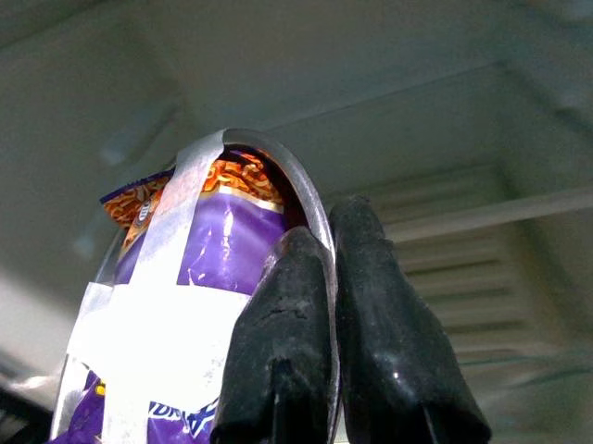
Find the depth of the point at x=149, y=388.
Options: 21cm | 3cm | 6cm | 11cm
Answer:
11cm
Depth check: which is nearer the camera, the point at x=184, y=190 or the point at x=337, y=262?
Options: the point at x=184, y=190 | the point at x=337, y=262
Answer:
the point at x=337, y=262
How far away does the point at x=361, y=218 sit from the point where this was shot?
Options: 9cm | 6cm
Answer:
9cm
